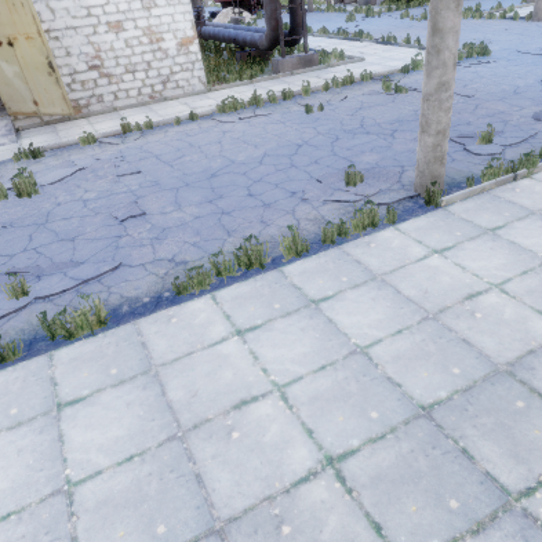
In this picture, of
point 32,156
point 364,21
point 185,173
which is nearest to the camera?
point 185,173

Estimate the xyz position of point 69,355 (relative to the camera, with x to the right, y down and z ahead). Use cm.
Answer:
(-230, 100, 520)

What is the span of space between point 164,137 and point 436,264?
9.00m

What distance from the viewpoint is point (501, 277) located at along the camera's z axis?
17.6 ft

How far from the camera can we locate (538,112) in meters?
10.4

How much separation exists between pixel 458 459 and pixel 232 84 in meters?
16.1

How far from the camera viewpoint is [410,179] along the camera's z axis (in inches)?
323

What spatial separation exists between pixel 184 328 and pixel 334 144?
671 cm

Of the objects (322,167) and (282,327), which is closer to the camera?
(282,327)

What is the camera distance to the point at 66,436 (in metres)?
4.18

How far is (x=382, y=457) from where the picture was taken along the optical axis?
11.6 feet

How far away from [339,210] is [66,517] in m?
5.74

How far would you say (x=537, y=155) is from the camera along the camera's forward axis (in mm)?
8066

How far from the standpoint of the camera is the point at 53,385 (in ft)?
15.8

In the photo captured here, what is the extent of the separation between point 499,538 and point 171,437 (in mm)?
2787

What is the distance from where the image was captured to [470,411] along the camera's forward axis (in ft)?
12.4

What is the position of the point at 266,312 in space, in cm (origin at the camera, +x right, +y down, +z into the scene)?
(-3, 53, 540)

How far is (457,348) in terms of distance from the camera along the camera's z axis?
4.45 metres

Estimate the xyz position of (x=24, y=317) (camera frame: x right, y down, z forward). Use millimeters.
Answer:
(-3197, 645, 5967)

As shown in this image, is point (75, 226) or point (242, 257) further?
point (75, 226)

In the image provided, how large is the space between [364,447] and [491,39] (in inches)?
868

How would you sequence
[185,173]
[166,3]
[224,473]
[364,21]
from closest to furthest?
[224,473]
[185,173]
[166,3]
[364,21]

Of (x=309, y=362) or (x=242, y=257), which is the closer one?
(x=309, y=362)
